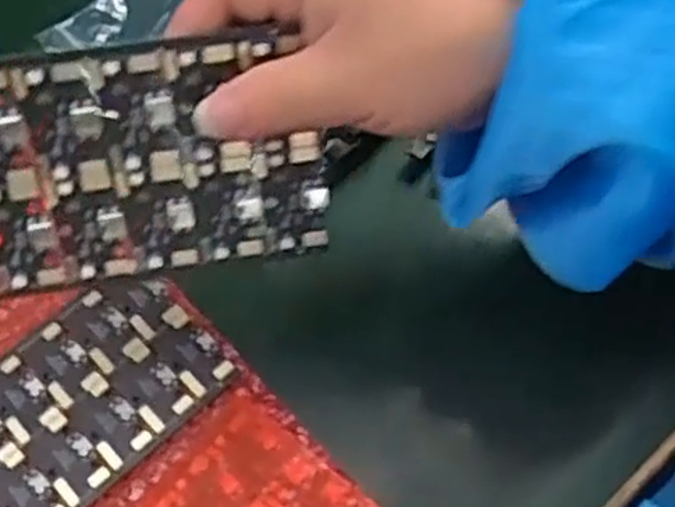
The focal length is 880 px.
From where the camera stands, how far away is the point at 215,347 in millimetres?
385

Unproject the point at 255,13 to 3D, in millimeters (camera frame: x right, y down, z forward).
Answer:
(-24, -71, 267)

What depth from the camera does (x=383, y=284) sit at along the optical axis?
1.388ft

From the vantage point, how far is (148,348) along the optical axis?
1.271ft

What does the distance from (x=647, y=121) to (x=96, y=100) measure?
161mm

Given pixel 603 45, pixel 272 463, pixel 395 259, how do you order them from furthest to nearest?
pixel 395 259
pixel 272 463
pixel 603 45

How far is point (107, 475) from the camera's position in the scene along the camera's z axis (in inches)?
14.33

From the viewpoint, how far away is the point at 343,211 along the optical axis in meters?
0.402

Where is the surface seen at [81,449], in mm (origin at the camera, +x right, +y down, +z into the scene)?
(-108, 82, 369)

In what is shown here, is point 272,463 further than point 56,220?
Yes

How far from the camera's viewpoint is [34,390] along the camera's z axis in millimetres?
382

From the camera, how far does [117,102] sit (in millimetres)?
273

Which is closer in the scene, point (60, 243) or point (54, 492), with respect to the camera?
point (60, 243)

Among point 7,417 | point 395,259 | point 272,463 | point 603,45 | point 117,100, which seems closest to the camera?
point 603,45

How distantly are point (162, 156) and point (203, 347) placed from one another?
12.4cm

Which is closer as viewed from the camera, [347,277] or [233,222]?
[233,222]

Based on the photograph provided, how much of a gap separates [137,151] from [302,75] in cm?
6.0

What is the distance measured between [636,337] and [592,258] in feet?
0.464

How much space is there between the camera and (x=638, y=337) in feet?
1.339

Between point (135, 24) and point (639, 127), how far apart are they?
30.8 centimetres

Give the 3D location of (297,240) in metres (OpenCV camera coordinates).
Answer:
(-0.014, -0.004, 0.304)

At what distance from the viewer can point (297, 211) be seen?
0.983 ft
